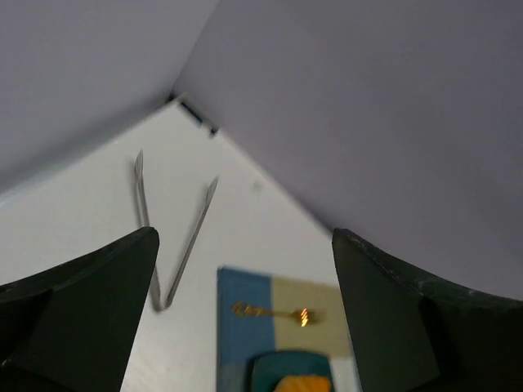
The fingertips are 15 inches off the table.
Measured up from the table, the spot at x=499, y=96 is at 17 inches.
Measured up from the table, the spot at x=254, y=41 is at 8 inches.
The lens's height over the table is 19 inches.
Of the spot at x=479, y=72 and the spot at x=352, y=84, the spot at x=352, y=84 is lower.
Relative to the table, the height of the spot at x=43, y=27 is 9 inches.
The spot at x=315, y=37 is 11 inches above the table.
